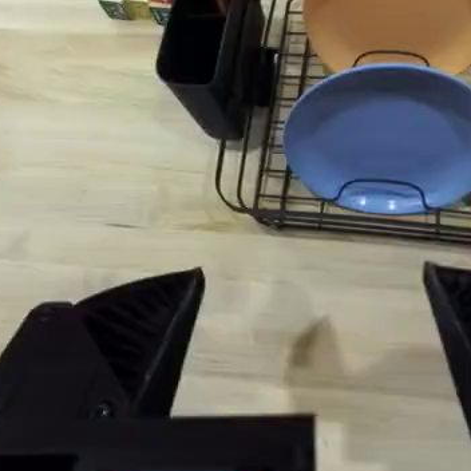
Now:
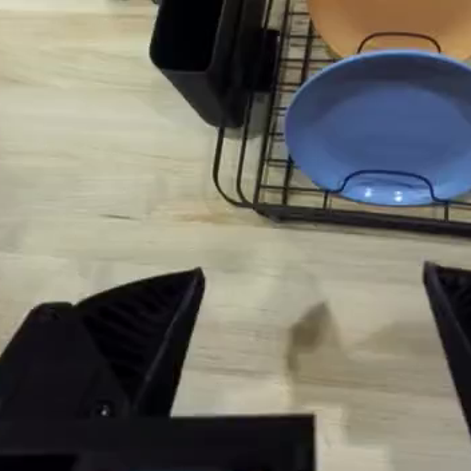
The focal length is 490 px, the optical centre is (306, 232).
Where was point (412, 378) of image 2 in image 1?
[407, 379]
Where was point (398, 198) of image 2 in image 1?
[391, 207]
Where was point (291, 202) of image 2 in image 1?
[289, 209]
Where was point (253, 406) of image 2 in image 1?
[252, 408]
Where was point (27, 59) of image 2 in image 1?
[35, 76]
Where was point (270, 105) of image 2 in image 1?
[269, 118]
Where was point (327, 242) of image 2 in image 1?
[323, 249]
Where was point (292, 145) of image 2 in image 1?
[290, 155]
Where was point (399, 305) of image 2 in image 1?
[394, 311]
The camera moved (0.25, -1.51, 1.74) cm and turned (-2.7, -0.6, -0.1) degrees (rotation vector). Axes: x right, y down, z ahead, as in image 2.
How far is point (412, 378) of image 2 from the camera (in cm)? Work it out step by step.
Match in image 1: (407, 379)
Lens distortion: small
Without the rotation = (407, 379) rotated by (2.7, 0.6, 0.1) degrees = (411, 355)
Disparity in y = 355 − 378 = -23 px
Pixels from centre = 355 − 232 = 123 px
Depth = (focal length × move down − pixels from centre × move ahead) ÷ disparity = (490 × (-1.51) − 123 × 1.74) ÷ (-23) = (-739.9 − 214.02) ÷ (-23) = -953.92 ÷ (-23) = 41.5 cm
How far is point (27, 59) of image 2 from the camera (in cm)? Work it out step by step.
Match in image 1: (35, 76)
Lens distortion: small
Without the rotation = (35, 76) rotated by (2.7, 0.6, 0.1) degrees = (38, 51)
Disparity in x = 38 − 27 = 11 px
Pixels from centre = 38 − 306 = -268 px
Depth = (focal length × move right − pixels from centre × move ahead) ÷ disparity = (490 × 0.25 − (-268) × 1.74) ÷ 11 = (122.5 − (-466.32)) ÷ 11 = 588.82 ÷ 11 = 53.5 cm
